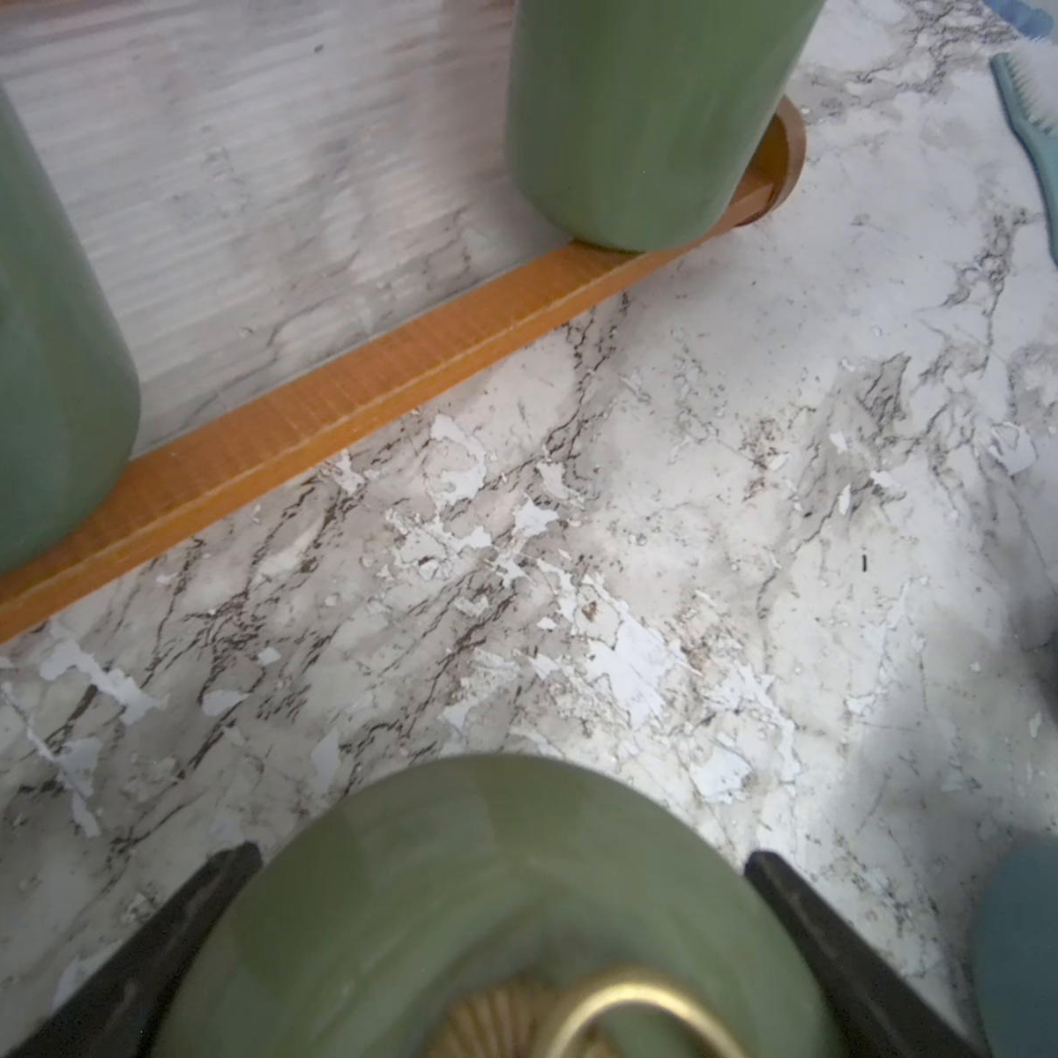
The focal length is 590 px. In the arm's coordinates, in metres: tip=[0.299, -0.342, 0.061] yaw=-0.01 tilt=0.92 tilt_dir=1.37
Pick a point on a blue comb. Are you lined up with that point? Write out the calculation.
Blue comb: at (1045, 164)
Where the gripper would land, going straight down: (436, 859)
Gap right in the image ~ 0.319 m
Gap up in the image ~ 0.307 m
Image right, in the arm's axes = (cos(yaw), sin(yaw)) = (cos(-0.01), sin(-0.01)) = (1.000, -0.010)
Image up, in the arm's axes = (-sin(yaw), cos(yaw)) = (0.010, 1.000)
Move = gap right * image right + gap up * image up = 0.319 * (1.000, -0.010) + 0.307 * (0.010, 1.000) = (0.322, 0.304) m
New position = tip + move = (0.299, -0.342) + (0.322, 0.304) = (0.621, -0.038) m
Length of the move = sqrt(0.322**2 + 0.304**2) = 0.443 m
Lined up (within 0.02 m)? 0.443 >= 0.02, so no
